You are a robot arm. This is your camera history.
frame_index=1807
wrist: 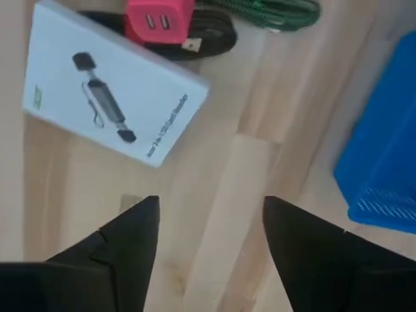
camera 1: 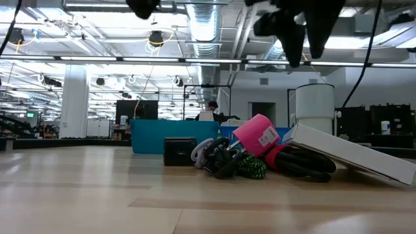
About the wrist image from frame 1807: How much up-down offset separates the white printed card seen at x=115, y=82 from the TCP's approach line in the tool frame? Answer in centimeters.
up: 3.7 cm
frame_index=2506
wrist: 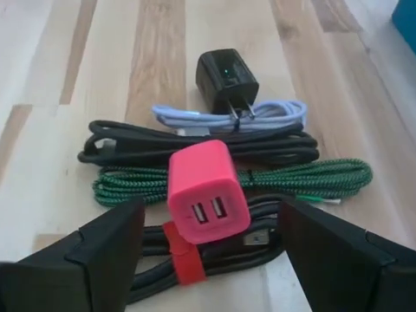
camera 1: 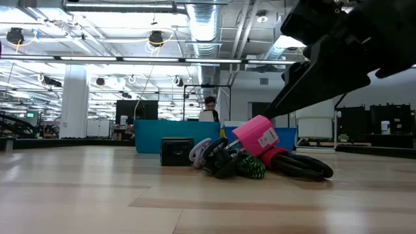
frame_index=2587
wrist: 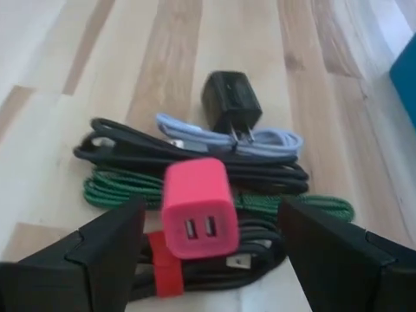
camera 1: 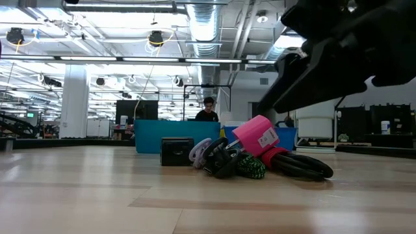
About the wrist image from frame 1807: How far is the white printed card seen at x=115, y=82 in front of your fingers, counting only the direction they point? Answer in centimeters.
9.9 cm
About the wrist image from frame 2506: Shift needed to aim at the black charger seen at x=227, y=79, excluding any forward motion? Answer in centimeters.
right: 1.7 cm, up: 3.9 cm
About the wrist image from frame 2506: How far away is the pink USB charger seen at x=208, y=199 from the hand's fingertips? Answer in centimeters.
1.4 cm
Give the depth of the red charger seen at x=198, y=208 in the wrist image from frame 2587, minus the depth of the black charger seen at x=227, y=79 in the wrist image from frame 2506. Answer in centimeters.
-6.7 cm
